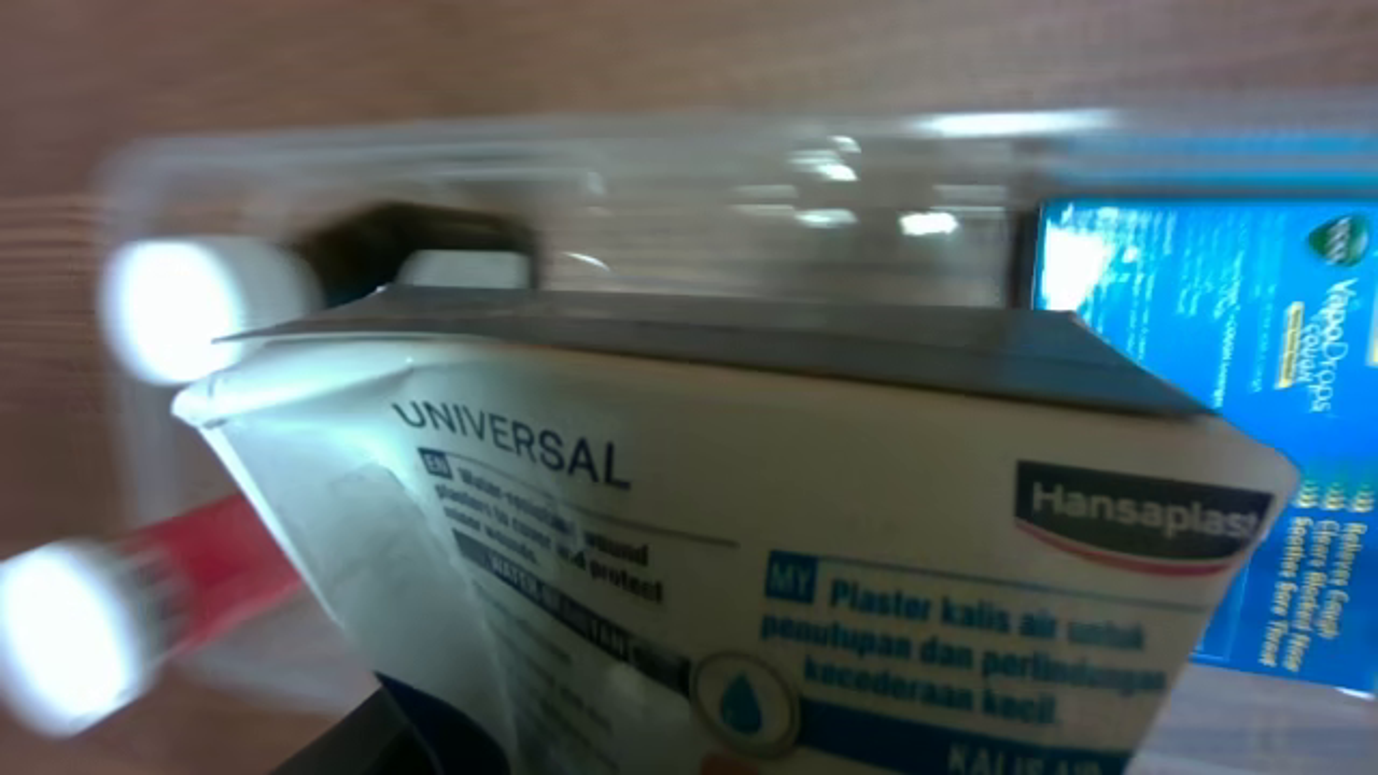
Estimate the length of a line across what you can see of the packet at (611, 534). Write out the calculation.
True size ≈ 7.8 cm
Edges: (270, 523), (1245, 555)
Size in the image = √((1245 − 270)² + (555 − 523)²) = 976 px
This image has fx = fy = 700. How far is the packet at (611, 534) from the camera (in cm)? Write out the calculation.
Distance = focal length × true size ÷ size in the image = 700 × 7.8 ÷ 976 = 5.6 cm
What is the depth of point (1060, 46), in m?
0.19
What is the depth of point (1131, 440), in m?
0.05
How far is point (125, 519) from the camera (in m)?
0.32
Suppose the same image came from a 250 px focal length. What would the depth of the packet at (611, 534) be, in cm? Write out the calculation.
Distance = focal length × true size ÷ size in the image = 250 × 7.8 ÷ 976 = 2.0 cm
